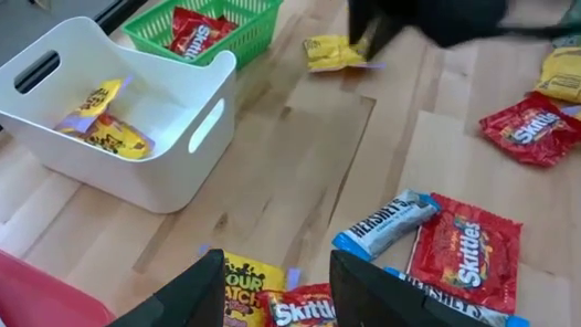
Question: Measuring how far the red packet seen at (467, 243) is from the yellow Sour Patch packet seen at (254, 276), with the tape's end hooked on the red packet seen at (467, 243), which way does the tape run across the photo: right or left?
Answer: left

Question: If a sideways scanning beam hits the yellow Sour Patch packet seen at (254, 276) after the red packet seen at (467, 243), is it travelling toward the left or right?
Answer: left

